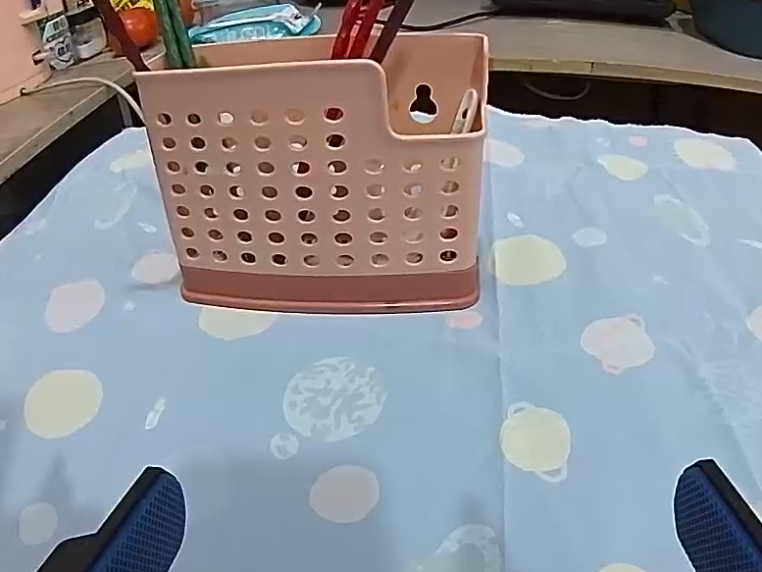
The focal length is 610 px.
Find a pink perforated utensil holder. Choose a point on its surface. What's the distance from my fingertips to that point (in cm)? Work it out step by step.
Where the fingertips would meet: pixel (436, 471), depth ≈ 12.9 cm
Pink perforated utensil holder: pixel (316, 182), depth ≈ 30.4 cm
Forward = object depth − fingertip depth = 30.4 − 12.9 = 17.5 cm
Right of the fingertips ≈ -6.0 cm
Down from the fingertips ≈ -9.9 cm
Total distance = √(forward² + right² + down²) = √(17.5² + (-6.0)² + (-9.9)²) = 21.0 cm
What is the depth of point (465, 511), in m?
0.25
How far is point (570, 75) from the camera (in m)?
0.67
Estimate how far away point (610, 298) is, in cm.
35.1
